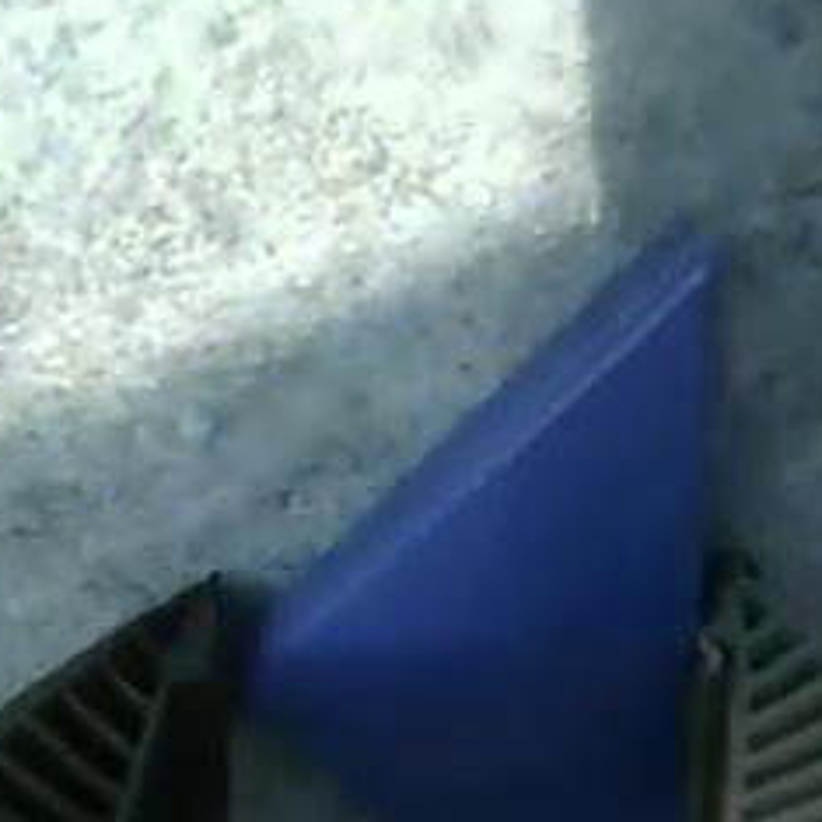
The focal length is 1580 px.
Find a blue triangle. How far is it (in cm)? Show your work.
Pixel: (536, 652)
Endpoints: (275, 597), (701, 624)
Apparent size = √((701 − 275)² + (624 − 597)²) = 427 px
Actual size ≈ 3.1 cm
Depth = focal length × actual size ÷ apparent size = 1580 × 3.1 ÷ 427 = 11.5 cm
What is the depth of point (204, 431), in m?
0.114
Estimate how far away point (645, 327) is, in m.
0.104
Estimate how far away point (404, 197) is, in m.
0.105
